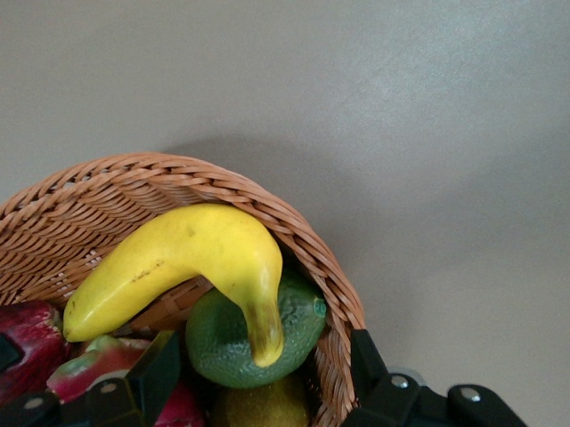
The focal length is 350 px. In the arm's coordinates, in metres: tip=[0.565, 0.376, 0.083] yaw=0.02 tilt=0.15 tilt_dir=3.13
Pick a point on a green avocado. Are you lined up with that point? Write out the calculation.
Green avocado: pixel (223, 343)
Going straight down, the gripper lands at: (264, 340)
Error right in the image: about -0.022 m
Error up in the image: about -0.005 m
Image right, in the arm's axes = (cos(yaw), sin(yaw)) = (cos(0.02), sin(0.02)) = (1.000, 0.020)
Image up, in the arm's axes = (-sin(yaw), cos(yaw)) = (-0.020, 1.000)
Move = error right * image right + error up * image up = -0.022 * (1.000, 0.020) + (-0.005) * (-0.020, 1.000) = (-0.022, -0.005) m
Goal = tip + move = (0.565, 0.376) + (-0.022, -0.005) = (0.543, 0.371) m
Length of the move = sqrt((-0.022)^2 + (-0.005)^2) = 0.023 m
Lined up (within 0.02 m)? 0.023 >= 0.02, so no
